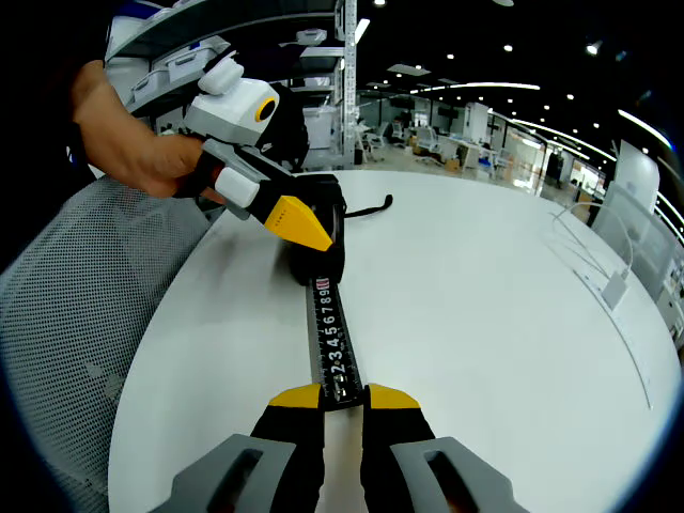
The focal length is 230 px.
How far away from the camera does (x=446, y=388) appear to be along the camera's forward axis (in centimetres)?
12.5

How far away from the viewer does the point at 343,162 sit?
1095mm

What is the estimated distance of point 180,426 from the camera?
0.092m

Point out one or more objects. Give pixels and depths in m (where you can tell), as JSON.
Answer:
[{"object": "blade", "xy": [329, 342], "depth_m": 0.139}, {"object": "case", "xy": [331, 257], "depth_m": 0.189}, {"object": "mesh chair", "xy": [87, 354]}]

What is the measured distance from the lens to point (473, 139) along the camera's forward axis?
12.897 feet

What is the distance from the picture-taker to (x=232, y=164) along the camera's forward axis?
0.144 metres

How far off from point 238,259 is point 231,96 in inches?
6.73

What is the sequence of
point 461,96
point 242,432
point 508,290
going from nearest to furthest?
point 242,432
point 508,290
point 461,96

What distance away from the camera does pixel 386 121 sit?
15.194 ft

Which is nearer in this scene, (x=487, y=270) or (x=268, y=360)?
(x=268, y=360)

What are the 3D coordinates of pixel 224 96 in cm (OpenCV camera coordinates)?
(-10.1, -14.7, 12.7)

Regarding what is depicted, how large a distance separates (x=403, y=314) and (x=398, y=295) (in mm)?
22

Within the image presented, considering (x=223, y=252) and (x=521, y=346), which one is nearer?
(x=521, y=346)

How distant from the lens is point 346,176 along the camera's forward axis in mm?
481

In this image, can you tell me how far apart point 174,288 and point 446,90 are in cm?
632.7

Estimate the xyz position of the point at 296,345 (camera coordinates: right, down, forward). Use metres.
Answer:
(-0.035, 0.053, 0.153)

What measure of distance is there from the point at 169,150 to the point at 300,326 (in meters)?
0.191

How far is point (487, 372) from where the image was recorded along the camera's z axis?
0.424 feet
